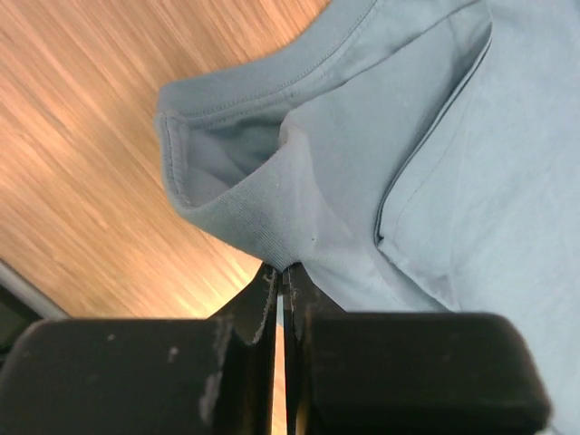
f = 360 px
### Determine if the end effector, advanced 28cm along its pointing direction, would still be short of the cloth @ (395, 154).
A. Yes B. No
B

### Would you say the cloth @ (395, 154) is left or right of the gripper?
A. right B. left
A

